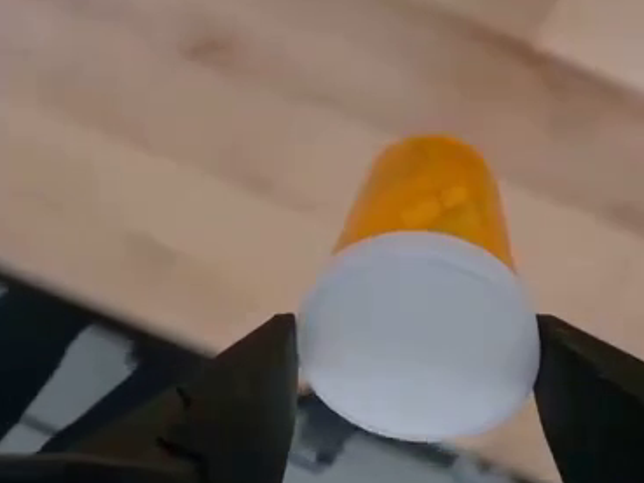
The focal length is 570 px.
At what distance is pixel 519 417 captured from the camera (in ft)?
0.779

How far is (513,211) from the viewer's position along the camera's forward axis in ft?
0.620

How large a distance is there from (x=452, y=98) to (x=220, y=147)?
0.086 metres

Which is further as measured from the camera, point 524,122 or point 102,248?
point 102,248

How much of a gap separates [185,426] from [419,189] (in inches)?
2.86

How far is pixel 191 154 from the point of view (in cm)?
21.5

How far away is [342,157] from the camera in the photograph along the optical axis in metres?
0.197

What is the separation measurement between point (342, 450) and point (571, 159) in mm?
180

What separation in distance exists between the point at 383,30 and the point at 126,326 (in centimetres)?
19.0

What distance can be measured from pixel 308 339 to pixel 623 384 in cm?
5.1

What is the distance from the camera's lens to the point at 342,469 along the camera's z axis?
0.288 metres

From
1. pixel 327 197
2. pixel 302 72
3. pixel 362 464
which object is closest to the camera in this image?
pixel 302 72

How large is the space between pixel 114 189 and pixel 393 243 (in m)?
0.173

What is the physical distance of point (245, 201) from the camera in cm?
21.9

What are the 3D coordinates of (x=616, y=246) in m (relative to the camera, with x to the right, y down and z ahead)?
(0.100, 0.002, 0.184)

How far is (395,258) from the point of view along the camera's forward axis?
0.094 m

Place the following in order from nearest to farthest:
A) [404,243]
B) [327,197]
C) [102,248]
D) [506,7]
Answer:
1. [404,243]
2. [506,7]
3. [327,197]
4. [102,248]

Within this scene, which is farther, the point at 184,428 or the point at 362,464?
the point at 362,464

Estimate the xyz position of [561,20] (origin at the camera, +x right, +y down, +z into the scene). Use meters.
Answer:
(0.067, -0.062, 0.154)

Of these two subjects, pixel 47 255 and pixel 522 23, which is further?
pixel 47 255

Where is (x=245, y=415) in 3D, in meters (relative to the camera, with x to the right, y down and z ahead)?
(-0.009, 0.022, 0.073)

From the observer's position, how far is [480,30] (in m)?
0.162

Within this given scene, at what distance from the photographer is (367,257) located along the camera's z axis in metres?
0.096
